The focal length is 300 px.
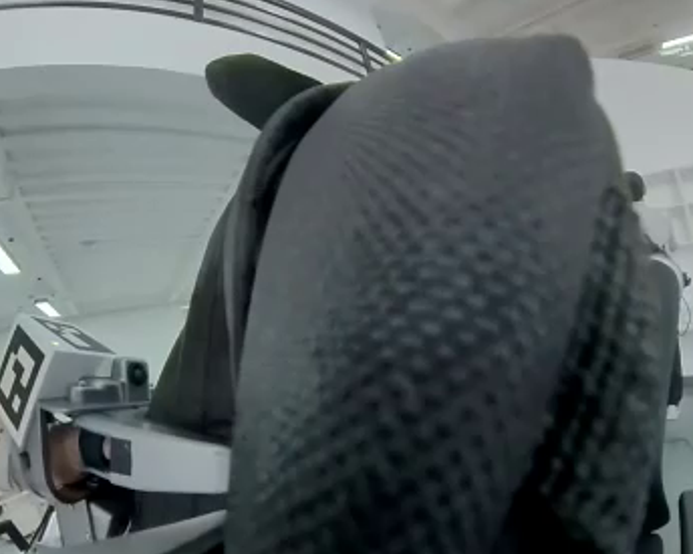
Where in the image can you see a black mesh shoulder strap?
[438,373]

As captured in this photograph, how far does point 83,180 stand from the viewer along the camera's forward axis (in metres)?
1.833

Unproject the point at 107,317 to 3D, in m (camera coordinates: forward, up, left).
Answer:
(4.088, -0.479, 3.825)

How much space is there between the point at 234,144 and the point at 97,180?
3.522 ft

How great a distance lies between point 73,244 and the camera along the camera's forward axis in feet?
8.178

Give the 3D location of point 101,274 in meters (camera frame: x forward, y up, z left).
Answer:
(3.241, 0.163, 3.065)

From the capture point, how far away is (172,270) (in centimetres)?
381.4

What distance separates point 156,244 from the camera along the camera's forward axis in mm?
3117

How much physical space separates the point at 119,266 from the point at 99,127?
90.69 inches

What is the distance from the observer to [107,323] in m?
4.047

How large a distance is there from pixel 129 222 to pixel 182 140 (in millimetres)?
1230

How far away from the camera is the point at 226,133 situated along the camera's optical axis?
6.529ft

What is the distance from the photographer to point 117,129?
5.206 ft

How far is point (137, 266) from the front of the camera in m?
3.423
